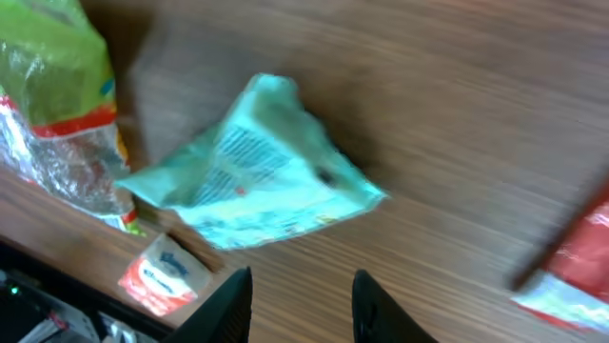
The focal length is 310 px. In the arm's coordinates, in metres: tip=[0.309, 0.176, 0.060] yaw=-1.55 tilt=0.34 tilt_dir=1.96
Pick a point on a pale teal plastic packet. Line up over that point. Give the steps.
Pale teal plastic packet: pixel (259, 184)
Going straight down, the gripper lands at: (334, 203)
Offset right in the picture ~ -0.030 m
Offset up in the picture ~ 0.009 m
Picture right, in the arm's axes = (cos(yaw), sin(yaw)) = (cos(-1.55), sin(-1.55)) = (0.021, -1.000)
Picture up, in the arm's axes = (-sin(yaw), cos(yaw)) = (1.000, 0.021)
Move = offset right * picture right + offset up * picture up = -0.030 * (0.021, -1.000) + 0.009 * (1.000, 0.021) = (0.008, 0.030) m
Goal = tip + move = (0.309, 0.176) + (0.008, 0.030) = (0.317, 0.206) m
Distance to move = sqrt(0.008**2 + 0.030**2) = 0.031 m
Lined up before the move (within 0.02 m)? 0.031 >= 0.02, so no
